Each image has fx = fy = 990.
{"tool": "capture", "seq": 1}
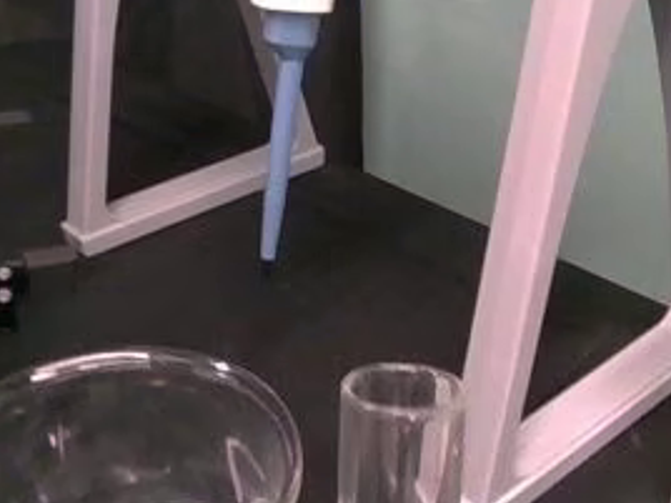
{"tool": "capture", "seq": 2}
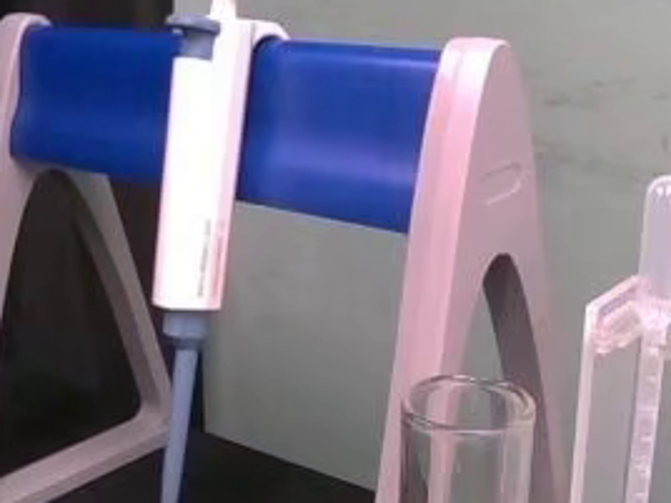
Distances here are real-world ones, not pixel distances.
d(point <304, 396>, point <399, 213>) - 67.7 cm
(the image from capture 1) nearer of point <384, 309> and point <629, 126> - point <384, 309>
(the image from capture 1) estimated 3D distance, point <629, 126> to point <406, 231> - 35.4 cm
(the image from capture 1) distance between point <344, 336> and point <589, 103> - 20.5 cm
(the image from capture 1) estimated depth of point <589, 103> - 29.6 cm
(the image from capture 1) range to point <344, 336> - 46.8 cm
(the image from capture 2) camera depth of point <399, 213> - 37.1 cm
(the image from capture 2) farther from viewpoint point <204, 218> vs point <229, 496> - point <229, 496>
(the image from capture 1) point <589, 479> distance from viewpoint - 37.8 cm
